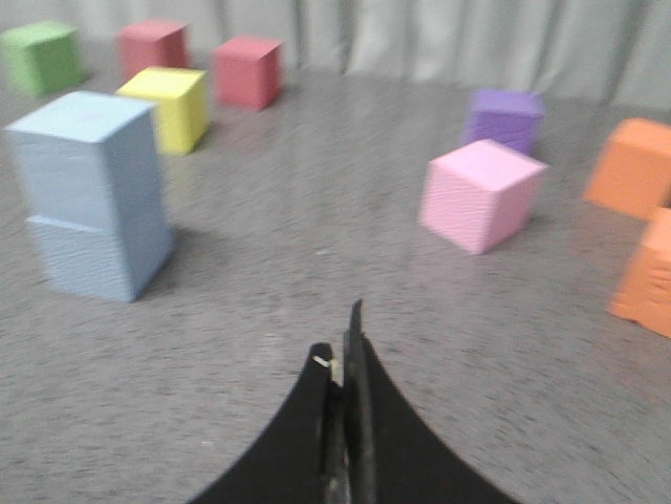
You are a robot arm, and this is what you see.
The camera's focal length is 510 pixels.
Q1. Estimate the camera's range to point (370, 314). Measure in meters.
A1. 0.35

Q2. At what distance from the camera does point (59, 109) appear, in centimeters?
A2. 32

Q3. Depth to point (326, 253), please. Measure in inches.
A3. 16

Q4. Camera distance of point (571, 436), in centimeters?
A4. 28

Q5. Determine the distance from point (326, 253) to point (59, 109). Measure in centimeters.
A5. 21

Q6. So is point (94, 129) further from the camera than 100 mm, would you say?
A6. yep

